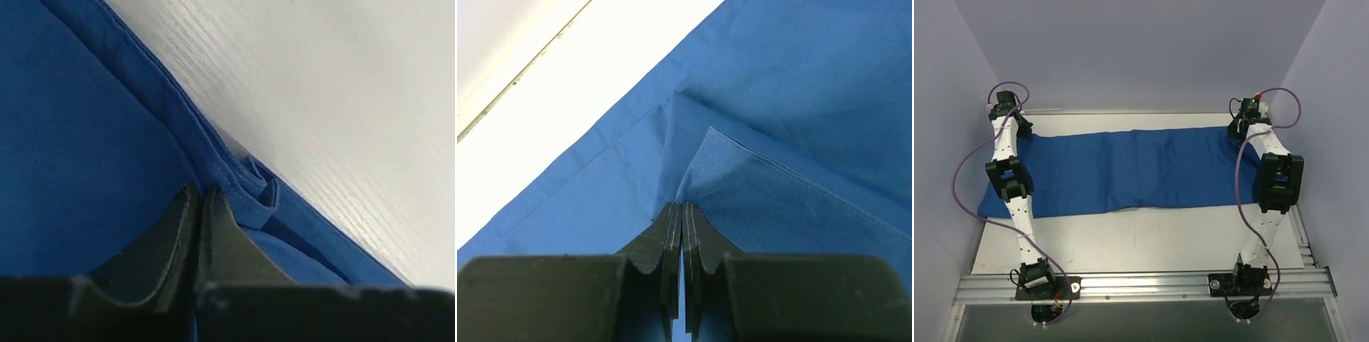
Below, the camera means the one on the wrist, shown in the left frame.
What is the distance between the camera and the white table at pixel <378, 53>?
A) 9.5 cm
B) 18.7 cm
Answer: B
Find the depth of the spot at pixel <241, 89>.
A) 33.4 cm
B) 17.8 cm
C) 62.4 cm
D) 116.9 cm
Answer: B
Check: the spot at pixel <362, 238> nearer than 9 cm to camera?
A) No
B) Yes
Answer: A
In this image, which is closer: the spot at pixel <102, 283> or the spot at pixel <413, 143>?
A) the spot at pixel <102, 283>
B) the spot at pixel <413, 143>
Answer: A
what is distance of the spot at pixel <299, 231> to the camera
A) 7.1 cm
B) 11.9 cm
C) 33.1 cm
D) 19.9 cm
Answer: D
From the camera, how far is the spot at pixel <137, 246>?
A) 3.0 cm
B) 5.3 cm
C) 9.4 cm
Answer: C
Tell me how far into the scene the spot at pixel <375, 21> sits, measured from the camera.
A) 10.1 cm
B) 18.1 cm
Answer: B
